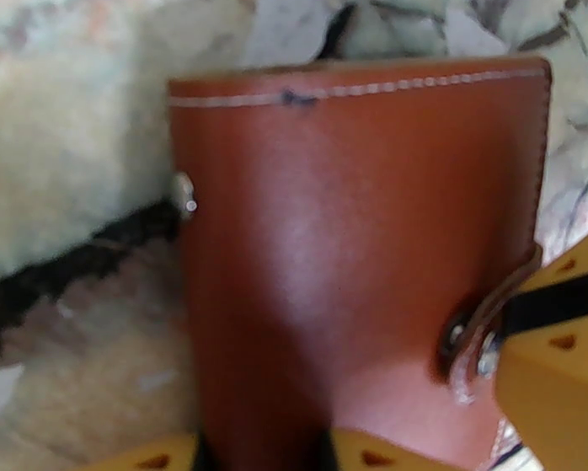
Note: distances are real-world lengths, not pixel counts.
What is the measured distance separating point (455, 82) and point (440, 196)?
1.8 cm

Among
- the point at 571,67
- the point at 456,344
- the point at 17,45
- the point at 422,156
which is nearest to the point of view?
the point at 17,45

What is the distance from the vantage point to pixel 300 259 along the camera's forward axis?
7.5 cm

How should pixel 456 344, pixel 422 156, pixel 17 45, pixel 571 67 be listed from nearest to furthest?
pixel 17 45 → pixel 422 156 → pixel 456 344 → pixel 571 67

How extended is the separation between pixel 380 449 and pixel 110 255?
50 mm

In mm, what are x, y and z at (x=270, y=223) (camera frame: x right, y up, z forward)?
(-3, 1, 71)

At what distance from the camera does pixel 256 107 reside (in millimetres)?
65

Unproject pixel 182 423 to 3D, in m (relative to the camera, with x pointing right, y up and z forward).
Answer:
(-0.019, -0.033, 0.092)

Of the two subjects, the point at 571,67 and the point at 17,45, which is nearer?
the point at 17,45

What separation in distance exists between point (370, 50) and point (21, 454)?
0.090m

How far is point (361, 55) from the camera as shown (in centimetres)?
9.3

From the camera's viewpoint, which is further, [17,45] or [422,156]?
[422,156]

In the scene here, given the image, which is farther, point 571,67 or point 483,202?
point 571,67

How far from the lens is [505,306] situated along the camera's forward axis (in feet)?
0.350

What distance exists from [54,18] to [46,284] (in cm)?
3.6

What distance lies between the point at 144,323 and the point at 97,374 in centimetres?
1.1

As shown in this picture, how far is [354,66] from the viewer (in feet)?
0.240

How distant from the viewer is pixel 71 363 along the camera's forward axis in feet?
0.256

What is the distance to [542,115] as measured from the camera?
10.1 cm

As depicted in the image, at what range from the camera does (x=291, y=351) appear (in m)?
0.080

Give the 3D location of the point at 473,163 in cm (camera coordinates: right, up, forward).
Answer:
(3.0, 1.2, 9.1)

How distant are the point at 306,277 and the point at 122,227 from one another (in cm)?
2.7

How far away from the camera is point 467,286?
102mm
